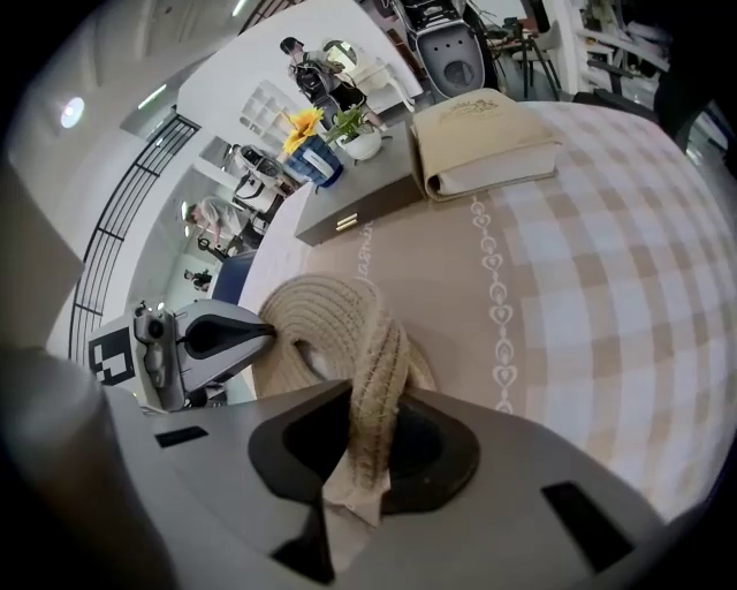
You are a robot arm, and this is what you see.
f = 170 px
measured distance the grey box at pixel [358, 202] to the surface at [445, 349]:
20.8 centimeters.
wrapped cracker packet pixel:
Not visible.
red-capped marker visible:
0.
